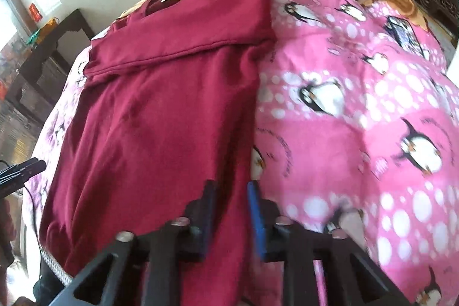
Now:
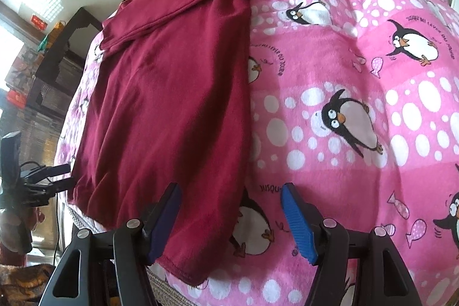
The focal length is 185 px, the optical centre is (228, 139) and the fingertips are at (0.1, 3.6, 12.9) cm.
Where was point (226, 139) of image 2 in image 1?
[224, 245]
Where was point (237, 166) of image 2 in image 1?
[237, 280]
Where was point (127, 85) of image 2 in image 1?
[108, 136]
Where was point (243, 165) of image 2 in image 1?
[242, 279]
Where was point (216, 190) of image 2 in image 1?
[214, 289]
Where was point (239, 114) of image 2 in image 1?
[240, 220]
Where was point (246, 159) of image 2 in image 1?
[245, 271]
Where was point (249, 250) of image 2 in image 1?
out of view
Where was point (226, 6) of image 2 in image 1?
[231, 66]
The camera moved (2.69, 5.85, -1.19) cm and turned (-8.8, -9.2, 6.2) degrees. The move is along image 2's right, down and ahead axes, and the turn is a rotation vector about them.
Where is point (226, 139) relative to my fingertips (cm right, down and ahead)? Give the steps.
Same point in image 1: (224, 245)
Lens distortion: too large to triangulate
Depth: about 14.5 cm
Right of the camera = (x - centre x) * depth / focal length = (226 - 228) * 14.5 / 185 = -0.2 cm
Down from the camera = (y - centre y) * depth / focal length = (139 - 139) * 14.5 / 185 = 0.0 cm
From the fingertips = (right, down, depth) - fingertips = (-0.2, 0.0, 14.5) - (0.1, 3.6, 12.9) = (-0.3, -3.6, 1.6) cm
Between the fingers? no
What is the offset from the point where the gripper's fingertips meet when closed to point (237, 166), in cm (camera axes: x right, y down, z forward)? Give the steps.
Same point in image 1: (237, 280)
Lens distortion: too large to triangulate
Depth: about 12.8 cm
Right of the camera = (x - centre x) * depth / focal length = (237 - 228) * 12.8 / 185 = 0.6 cm
Down from the camera = (y - centre y) * depth / focal length = (166 - 139) * 12.8 / 185 = 1.9 cm
From the fingertips = (right, down, depth) - fingertips = (0.6, 1.9, 12.8) - (0.1, 3.6, 12.9) = (0.5, -1.7, -0.1) cm
Between the fingers? maybe
